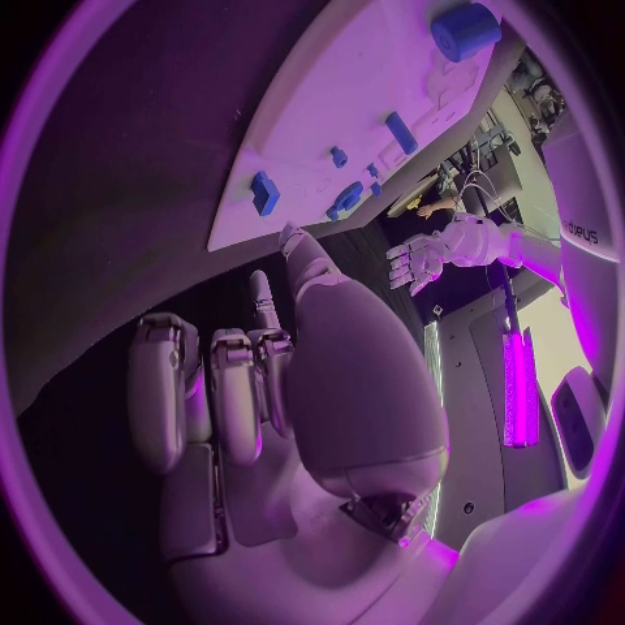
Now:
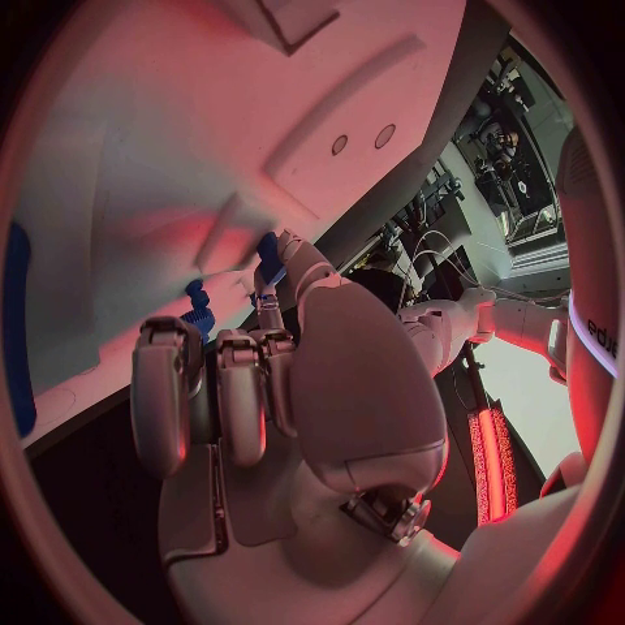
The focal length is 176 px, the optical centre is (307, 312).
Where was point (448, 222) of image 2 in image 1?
[500, 173]
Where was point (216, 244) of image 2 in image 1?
[392, 148]
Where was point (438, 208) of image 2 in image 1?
[491, 157]
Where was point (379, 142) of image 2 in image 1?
[447, 118]
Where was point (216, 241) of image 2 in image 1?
[392, 147]
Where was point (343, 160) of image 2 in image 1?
[433, 126]
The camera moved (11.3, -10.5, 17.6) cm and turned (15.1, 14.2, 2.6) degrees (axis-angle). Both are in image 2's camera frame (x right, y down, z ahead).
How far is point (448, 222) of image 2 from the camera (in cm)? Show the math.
In image 1: (500, 173)
Lens distortion: too large to triangulate
Estimated depth ≈ 103.5 cm
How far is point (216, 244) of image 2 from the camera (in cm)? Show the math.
In image 1: (392, 148)
Lens distortion: too large to triangulate
Estimated depth ≈ 9.2 cm
